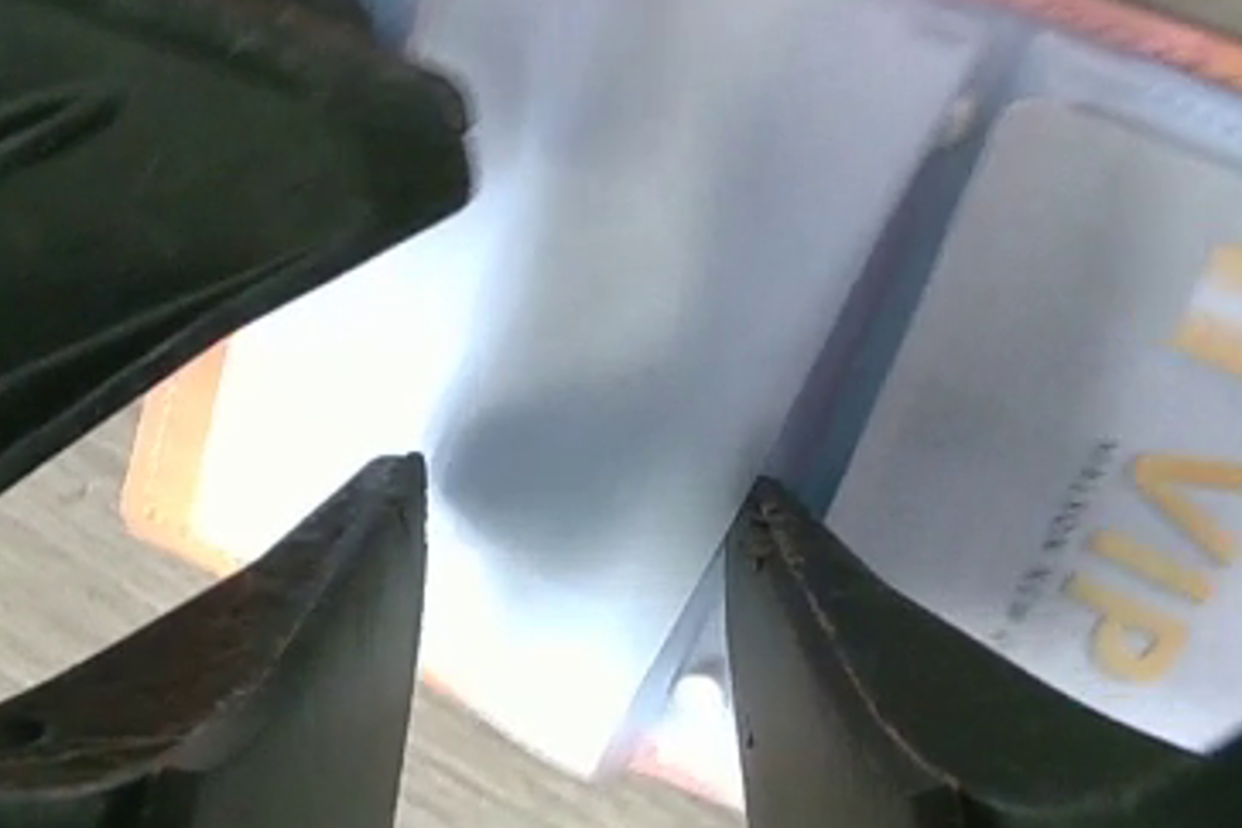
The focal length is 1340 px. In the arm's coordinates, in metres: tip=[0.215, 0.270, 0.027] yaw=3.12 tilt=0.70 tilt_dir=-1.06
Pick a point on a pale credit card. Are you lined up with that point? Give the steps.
Pale credit card: at (1209, 443)
Where the gripper would land, going straight down: (594, 475)
Gap right in the picture ~ 0.064 m
Gap up in the picture ~ 0.012 m
Picture right, in the arm's axes = (cos(yaw), sin(yaw)) = (cos(3.12), sin(3.12)) = (-1.000, 0.022)
Picture up, in the arm's axes = (-sin(yaw), cos(yaw)) = (-0.022, -1.000)
Move = gap right * picture right + gap up * picture up = 0.064 * (-1.000, 0.022) + 0.012 * (-0.022, -1.000) = (-0.064, -0.011) m
New position = tip + move = (0.215, 0.270) + (-0.064, -0.011) = (0.151, 0.259) m
Distance to move = sqrt((-0.064)**2 + (-0.011)**2) = 0.065 m
Lined up (within 0.02 m)? 0.065 >= 0.02, so no
